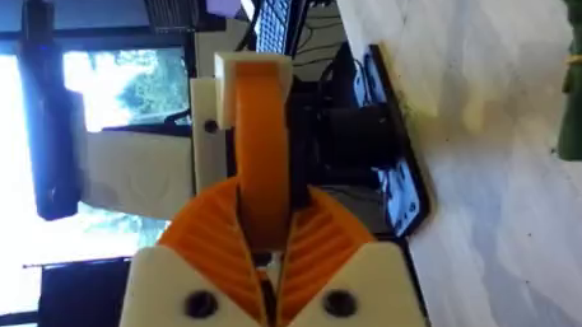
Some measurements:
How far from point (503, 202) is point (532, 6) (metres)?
0.12
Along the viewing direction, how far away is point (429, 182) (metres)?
0.41
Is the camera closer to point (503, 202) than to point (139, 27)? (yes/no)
yes
